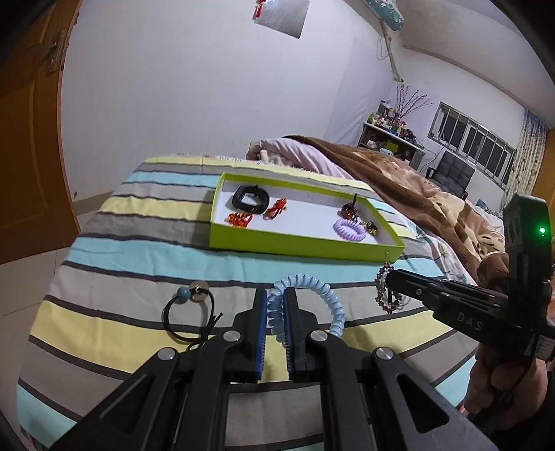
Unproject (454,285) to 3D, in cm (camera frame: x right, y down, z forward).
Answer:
(16.5, 5.2, 14.3)

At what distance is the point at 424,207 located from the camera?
70.0 centimetres

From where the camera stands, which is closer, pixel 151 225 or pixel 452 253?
pixel 151 225

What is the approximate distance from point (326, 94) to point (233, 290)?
1901mm

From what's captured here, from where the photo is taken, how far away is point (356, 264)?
271mm

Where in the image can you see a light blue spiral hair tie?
(326, 295)

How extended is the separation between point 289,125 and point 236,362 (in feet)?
5.662

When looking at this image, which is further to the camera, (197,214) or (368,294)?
(197,214)

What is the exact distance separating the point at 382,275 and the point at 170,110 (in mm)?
1262

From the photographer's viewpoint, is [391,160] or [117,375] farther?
[391,160]

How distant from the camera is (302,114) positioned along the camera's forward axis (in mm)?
1578

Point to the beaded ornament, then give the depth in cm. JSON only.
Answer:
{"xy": [383, 295], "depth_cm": 18.3}

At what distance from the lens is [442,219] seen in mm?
660

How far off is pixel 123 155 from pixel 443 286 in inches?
53.66

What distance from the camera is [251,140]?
1.441 meters

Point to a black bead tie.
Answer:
[188, 312]

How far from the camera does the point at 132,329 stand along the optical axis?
131 mm

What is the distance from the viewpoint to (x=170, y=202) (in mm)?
288

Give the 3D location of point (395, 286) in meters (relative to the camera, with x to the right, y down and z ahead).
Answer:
(0.108, 0.054, 0.169)

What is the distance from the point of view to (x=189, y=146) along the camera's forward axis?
3.881 ft
